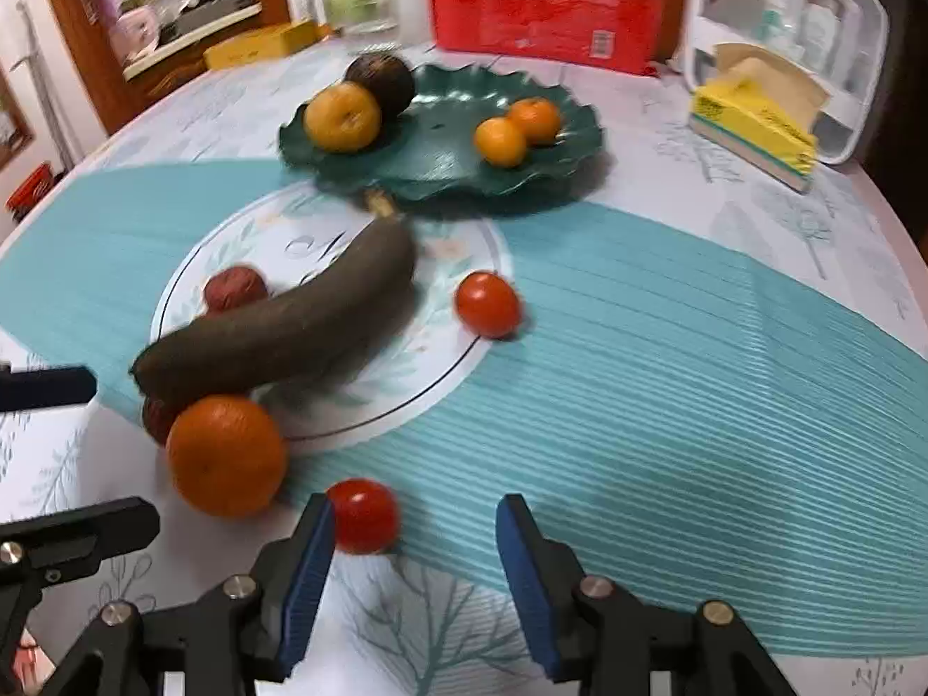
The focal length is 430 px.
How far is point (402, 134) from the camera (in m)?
0.286
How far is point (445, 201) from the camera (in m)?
0.243
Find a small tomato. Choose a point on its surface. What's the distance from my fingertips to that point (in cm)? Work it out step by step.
Where the fingertips would meet: pixel (419, 510), depth ≈ 12.9 cm
Small tomato: pixel (363, 515), depth ≈ 13.0 cm
Forward = object depth − fingertip depth = 13.0 − 12.9 = 0.1 cm
Right of the fingertips ≈ -1.7 cm
Down from the fingertips ≈ 0.2 cm
Straight-line distance = √(forward² + right² + down²) = √(0.1² + (-1.7)² + 0.2²) = 1.7 cm
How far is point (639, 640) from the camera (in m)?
0.060
